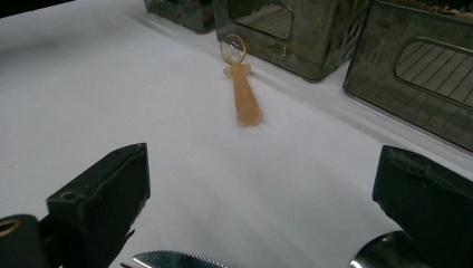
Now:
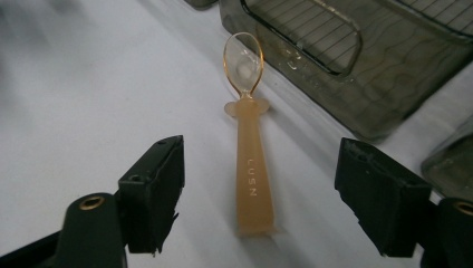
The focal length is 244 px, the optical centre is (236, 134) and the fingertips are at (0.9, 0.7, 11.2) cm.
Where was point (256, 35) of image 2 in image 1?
[239, 35]
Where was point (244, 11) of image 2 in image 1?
[231, 22]
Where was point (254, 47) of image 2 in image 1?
[239, 44]
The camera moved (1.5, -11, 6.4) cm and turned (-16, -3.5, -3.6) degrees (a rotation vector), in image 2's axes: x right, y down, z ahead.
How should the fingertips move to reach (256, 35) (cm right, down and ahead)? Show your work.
In image 1: (239, 35)
Lens distortion: small
Corrected for the turn = (239, 35) rotated by (16, 3.5, 3.6) degrees = (266, -57)
Disparity in y = -57 - 35 = -92 px
Pixels from centre = -57 - 134 = -191 px
Depth = (focal length · move down - pixels from centre · move ahead) / disparity = (244 · (-11) - (-191) · 6.4) / (-92) = (-2684 - (-1222.4)) / (-92) = -1461.6 / (-92) = 15.9 cm
Right of the camera = (x - centre x) · depth / focal length = (256 - 236) · 15.9 / 244 = 1.3 cm
Down from the camera = (y - centre y) · depth / focal length = (35 - 134) · 15.9 / 244 = -6.5 cm
From the fingertips = (right, down, depth) - fingertips = (1.3, -6.5, 15.9) - (0.9, 0.7, 11.2) = (0.4, -7.2, 4.7) cm
Between the fingers? no
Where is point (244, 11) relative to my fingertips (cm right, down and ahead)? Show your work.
In image 1: (231, 22)
Lens distortion: small
Corrected for the turn = (231, 22) rotated by (16, 3.5, 3.6) degrees = (257, -75)
Disparity in y = -75 - 11 = -86 px
Pixels from centre = -75 - 134 = -209 px
Depth = (focal length · move down - pixels from centre · move ahead) / disparity = (244 · (-11) - (-209) · 6.4) / (-86) = (-2684 - (-1337.6)) / (-86) = -1346.4 / (-86) = 15.7 cm
Right of the camera = (x - centre x) · depth / focal length = (244 - 236) · 15.7 / 244 = 0.5 cm
Down from the camera = (y - centre y) · depth / focal length = (11 - 134) · 15.7 / 244 = -7.9 cm
From the fingertips = (right, down, depth) - fingertips = (0.5, -7.9, 15.7) - (0.9, 0.7, 11.2) = (-0.4, -8.6, 4.5) cm
Between the fingers? no
